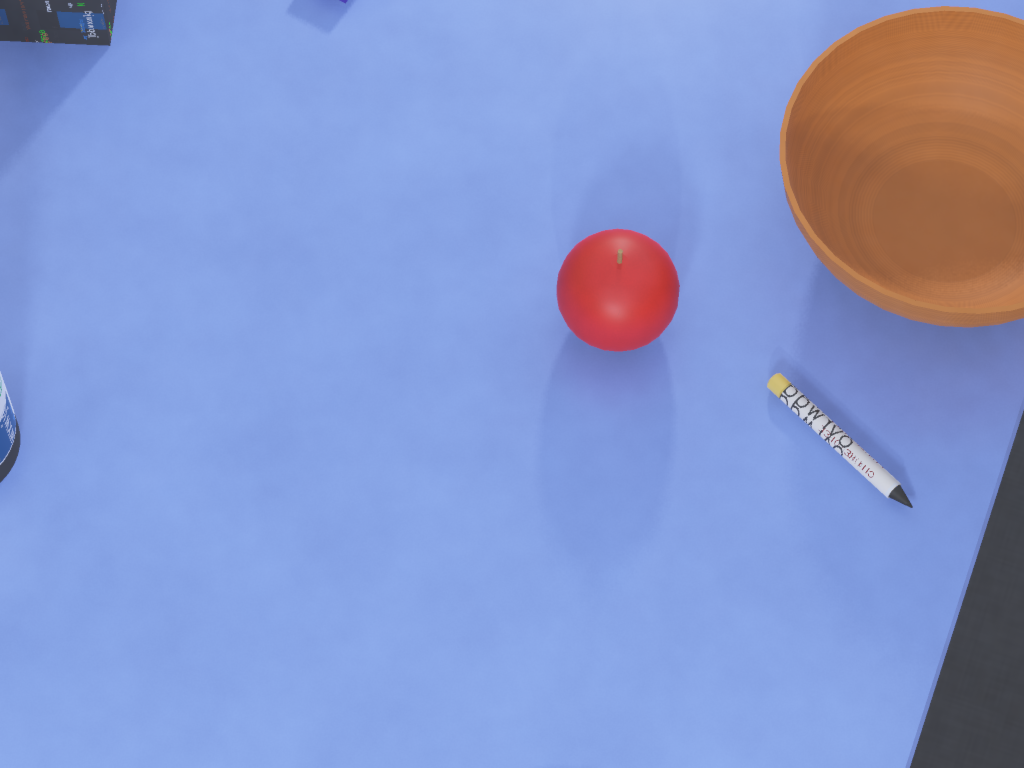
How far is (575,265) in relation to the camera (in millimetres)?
1423

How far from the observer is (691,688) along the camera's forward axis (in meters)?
1.371

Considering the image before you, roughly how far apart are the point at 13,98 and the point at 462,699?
42.5cm

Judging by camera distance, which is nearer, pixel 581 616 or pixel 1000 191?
pixel 581 616

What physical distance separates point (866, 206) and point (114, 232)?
39.6 cm

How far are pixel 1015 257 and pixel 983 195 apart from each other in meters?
0.041

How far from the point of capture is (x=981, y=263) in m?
1.476

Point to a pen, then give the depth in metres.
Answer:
(837, 439), 1.423 metres

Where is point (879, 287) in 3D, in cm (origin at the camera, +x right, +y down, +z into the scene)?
(18.1, -4.7, 139.6)

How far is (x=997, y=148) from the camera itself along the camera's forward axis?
4.935ft

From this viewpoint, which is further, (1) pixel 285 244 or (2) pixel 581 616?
(1) pixel 285 244

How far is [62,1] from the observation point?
1.511 metres

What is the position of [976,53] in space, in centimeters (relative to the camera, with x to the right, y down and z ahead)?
(24.4, -17.4, 149.2)

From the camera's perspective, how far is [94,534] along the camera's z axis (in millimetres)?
1410

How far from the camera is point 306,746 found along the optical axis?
1357 mm

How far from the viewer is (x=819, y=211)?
4.825ft

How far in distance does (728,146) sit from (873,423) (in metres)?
0.179
